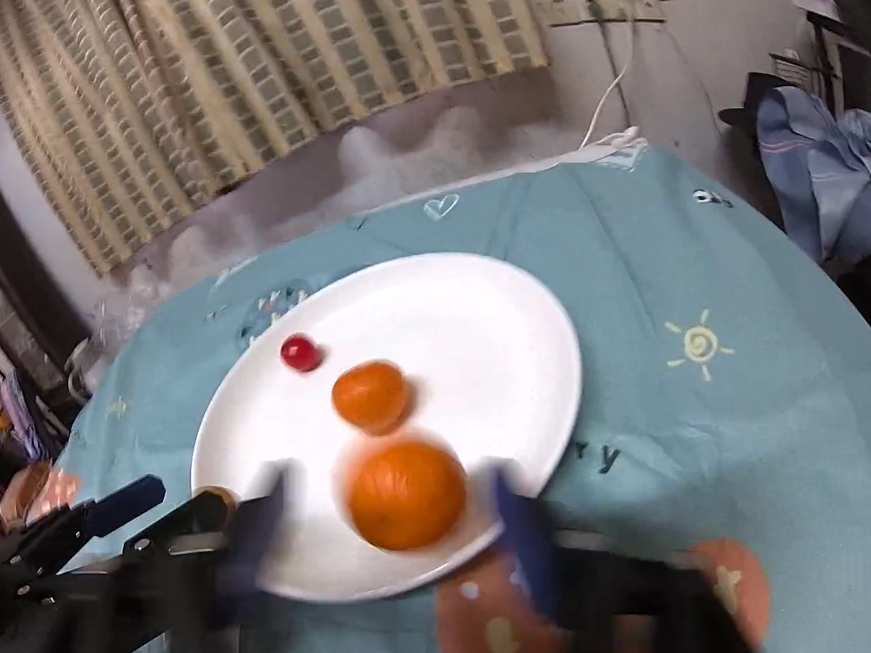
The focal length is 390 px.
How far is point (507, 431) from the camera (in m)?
0.19
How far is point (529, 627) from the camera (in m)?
0.13
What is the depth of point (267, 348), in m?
0.31
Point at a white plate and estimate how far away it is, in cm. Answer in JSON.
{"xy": [485, 343], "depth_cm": 23.9}
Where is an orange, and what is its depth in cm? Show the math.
Location: (371, 396)
Opposite edges: (340, 375), (405, 413)
Size in pixels = √((405 - 340)² + (413 - 375)²) = 75 px
Physical size ≈ 4.3 cm
Distance = focal length · physical size / size in pixels = 390 · 4.3 / 75 = 22.4 cm
